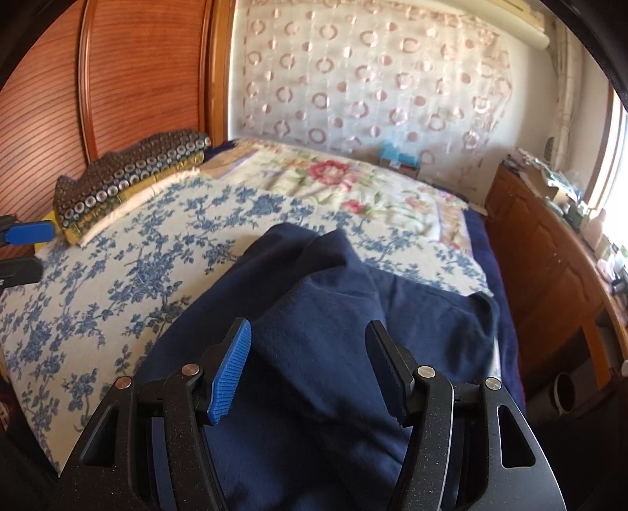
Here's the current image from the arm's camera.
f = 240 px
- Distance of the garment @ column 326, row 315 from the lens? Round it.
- 6 inches from the camera.
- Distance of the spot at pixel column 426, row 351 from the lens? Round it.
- 7 inches from the camera.
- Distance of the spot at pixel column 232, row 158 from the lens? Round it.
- 42 inches from the camera.
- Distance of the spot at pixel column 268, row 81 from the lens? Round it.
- 65 inches from the camera.
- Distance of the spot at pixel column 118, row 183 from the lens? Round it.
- 10 inches from the camera.
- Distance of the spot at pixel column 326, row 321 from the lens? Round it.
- 6 inches from the camera.
